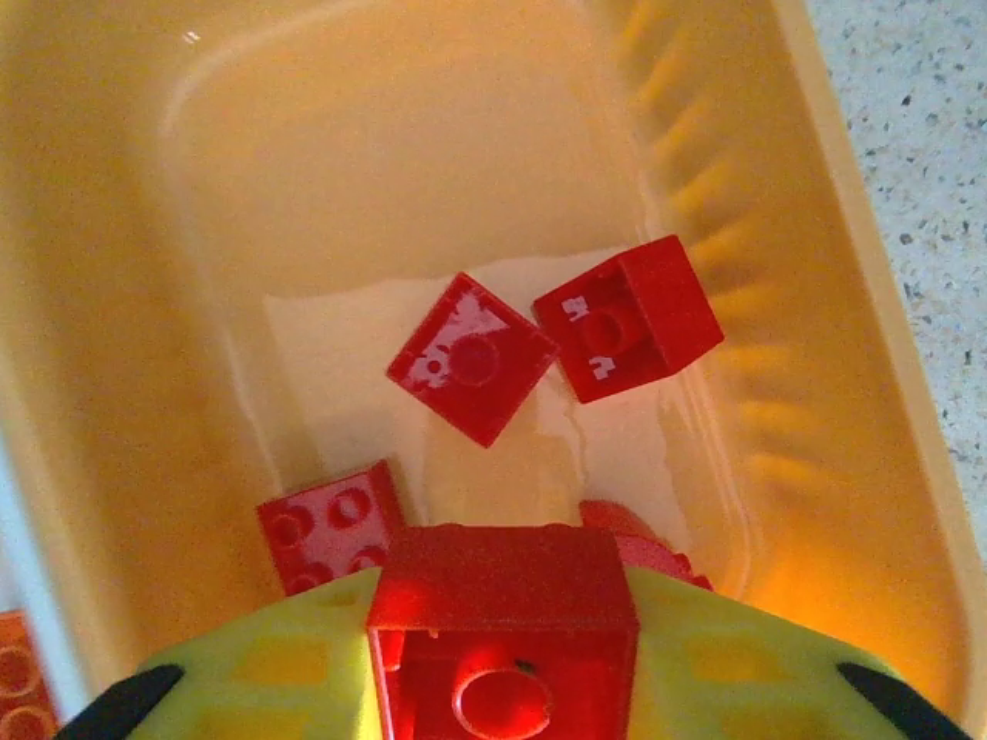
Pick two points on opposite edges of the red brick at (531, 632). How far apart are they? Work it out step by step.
Physical size: about 3.2 cm
Endpoints: (369, 632), (639, 632)
Size in pixels = 639 - 369 = 270 px
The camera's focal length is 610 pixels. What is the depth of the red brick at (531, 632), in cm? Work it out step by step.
Distance from the camera = focal length * physical size / size in pixels = 610 * 3.2 / 270 = 7.2 cm
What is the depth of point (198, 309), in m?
0.169
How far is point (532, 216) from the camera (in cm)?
17.1
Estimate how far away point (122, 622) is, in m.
0.115
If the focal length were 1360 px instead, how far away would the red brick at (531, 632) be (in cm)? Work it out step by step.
Distance from the camera = focal length * physical size / size in pixels = 1360 * 3.2 / 270 = 16.1 cm
